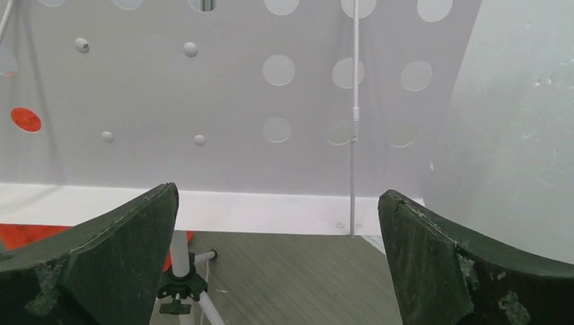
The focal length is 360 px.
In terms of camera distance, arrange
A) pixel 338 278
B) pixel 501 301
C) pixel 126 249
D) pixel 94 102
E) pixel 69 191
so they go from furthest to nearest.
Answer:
pixel 338 278, pixel 69 191, pixel 94 102, pixel 126 249, pixel 501 301

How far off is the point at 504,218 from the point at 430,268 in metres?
0.625

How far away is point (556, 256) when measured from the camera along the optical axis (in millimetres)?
585

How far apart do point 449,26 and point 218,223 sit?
196mm

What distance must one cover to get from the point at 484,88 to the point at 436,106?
1.333 ft

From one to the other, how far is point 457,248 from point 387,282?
2.407ft

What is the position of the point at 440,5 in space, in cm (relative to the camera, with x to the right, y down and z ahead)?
(8.6, -8.8, 19.9)

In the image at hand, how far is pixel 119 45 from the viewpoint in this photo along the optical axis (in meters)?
0.211

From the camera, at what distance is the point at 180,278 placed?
1.356ft

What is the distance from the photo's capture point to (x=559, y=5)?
468mm

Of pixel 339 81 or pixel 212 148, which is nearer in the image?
pixel 339 81

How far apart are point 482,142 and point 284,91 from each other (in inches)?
19.56

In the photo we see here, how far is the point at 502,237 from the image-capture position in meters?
0.638

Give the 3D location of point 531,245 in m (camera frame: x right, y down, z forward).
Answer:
(0.411, 0.140, 0.607)

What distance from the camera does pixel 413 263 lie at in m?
0.111

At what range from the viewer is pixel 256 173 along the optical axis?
0.269 m

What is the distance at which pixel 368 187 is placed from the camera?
0.907ft

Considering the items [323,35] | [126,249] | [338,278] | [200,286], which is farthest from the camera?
[338,278]

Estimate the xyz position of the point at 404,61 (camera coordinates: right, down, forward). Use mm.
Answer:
(72, -61, 218)

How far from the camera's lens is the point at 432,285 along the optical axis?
0.321 feet

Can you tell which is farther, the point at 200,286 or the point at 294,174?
the point at 200,286

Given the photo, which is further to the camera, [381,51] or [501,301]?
[381,51]

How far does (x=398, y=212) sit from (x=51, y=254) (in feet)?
0.334
